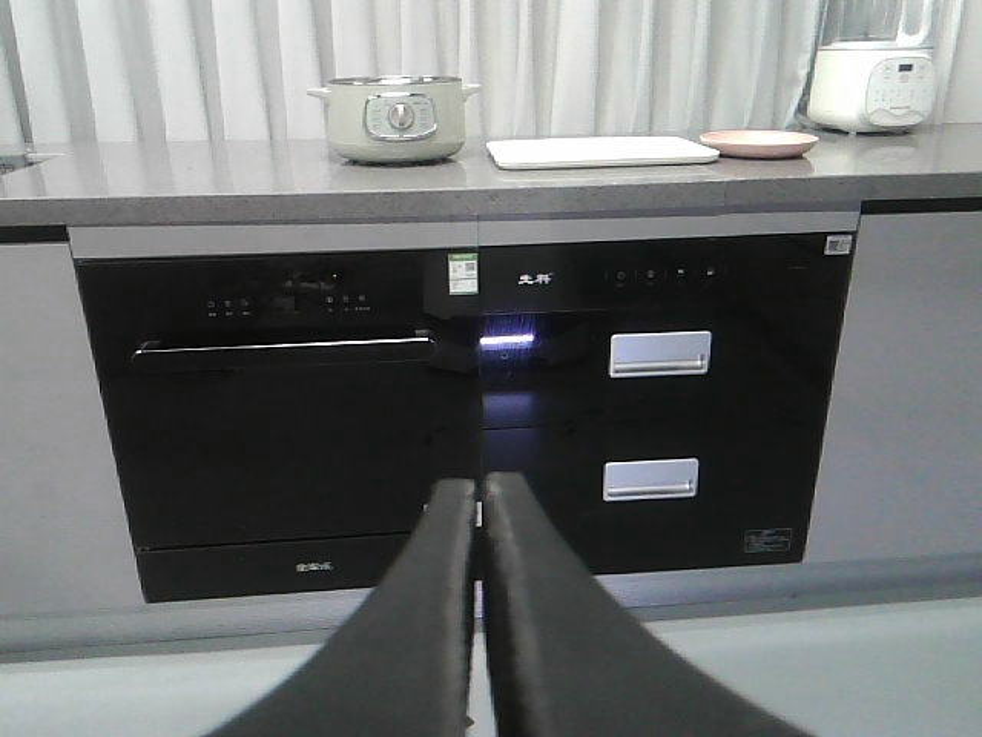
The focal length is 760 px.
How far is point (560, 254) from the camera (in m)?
1.16
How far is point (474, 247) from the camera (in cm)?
114.6
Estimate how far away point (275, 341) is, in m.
1.17
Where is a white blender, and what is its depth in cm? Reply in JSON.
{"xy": [875, 68], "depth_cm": 149.6}
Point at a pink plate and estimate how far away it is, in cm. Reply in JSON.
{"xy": [744, 145], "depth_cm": 128.3}
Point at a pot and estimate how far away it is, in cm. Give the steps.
Location: (384, 118)
Endpoints: (327, 119), (464, 119)
Size in pixels = 464 - 327 = 137 px
Actual size ≈ 23.4 cm
Depth = focal length × actual size / size in pixels = 760 × 23.4 / 137 = 129.8 cm
